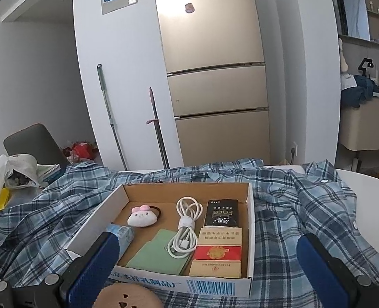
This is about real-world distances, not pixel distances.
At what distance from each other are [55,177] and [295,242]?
65.5cm

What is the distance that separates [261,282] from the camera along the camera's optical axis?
197 millimetres

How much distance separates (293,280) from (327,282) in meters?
0.169

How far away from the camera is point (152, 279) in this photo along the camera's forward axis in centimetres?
19.9

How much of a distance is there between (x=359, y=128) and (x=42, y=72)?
3703 mm

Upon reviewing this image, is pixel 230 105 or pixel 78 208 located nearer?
pixel 78 208

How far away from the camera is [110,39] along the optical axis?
59.09 inches

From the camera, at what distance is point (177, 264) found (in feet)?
0.774

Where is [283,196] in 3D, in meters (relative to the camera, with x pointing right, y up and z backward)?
(0.153, -0.067, -0.315)

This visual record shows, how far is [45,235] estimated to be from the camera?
0.320 metres

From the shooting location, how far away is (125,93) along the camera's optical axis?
1669 millimetres

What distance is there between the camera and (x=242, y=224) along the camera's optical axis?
29.1cm

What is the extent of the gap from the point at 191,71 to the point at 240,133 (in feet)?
1.436

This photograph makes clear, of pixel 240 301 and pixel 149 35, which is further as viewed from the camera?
pixel 149 35

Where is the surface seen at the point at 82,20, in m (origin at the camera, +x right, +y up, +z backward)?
(-0.979, 1.217, -1.446)

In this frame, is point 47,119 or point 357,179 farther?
point 47,119

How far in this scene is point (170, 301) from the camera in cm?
19.3

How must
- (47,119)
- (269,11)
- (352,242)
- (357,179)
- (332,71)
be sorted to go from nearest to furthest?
1. (352,242)
2. (357,179)
3. (332,71)
4. (269,11)
5. (47,119)

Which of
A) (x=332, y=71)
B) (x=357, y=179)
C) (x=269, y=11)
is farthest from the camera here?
(x=269, y=11)

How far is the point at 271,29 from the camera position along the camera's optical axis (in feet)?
4.351

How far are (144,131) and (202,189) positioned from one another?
150.6 cm

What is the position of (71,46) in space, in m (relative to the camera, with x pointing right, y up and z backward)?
(-2.042, 1.872, -2.893)

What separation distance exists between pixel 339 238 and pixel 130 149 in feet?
6.020
